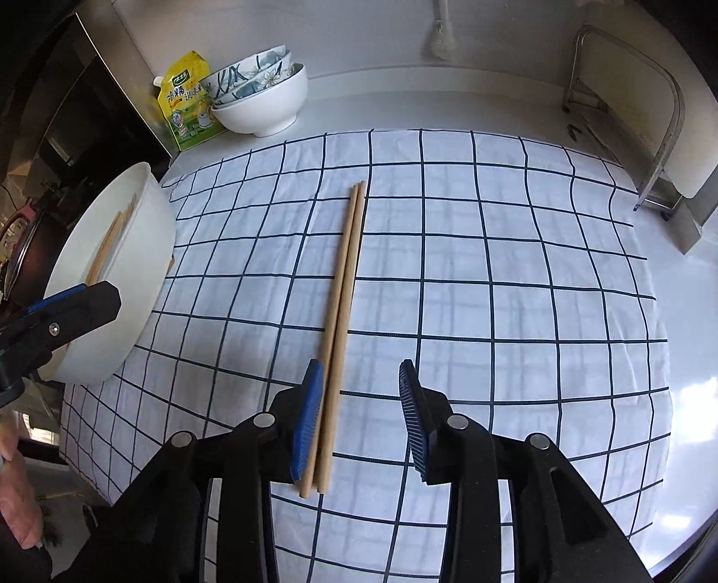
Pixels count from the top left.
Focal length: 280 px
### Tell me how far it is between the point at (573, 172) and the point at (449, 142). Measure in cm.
11.8 centimeters

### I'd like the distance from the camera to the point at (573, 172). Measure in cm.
16.7 centimeters

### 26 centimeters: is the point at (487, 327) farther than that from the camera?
No

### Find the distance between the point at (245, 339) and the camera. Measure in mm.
188 millimeters

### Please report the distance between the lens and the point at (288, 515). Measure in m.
0.134 meters

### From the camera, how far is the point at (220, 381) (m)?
0.178 meters

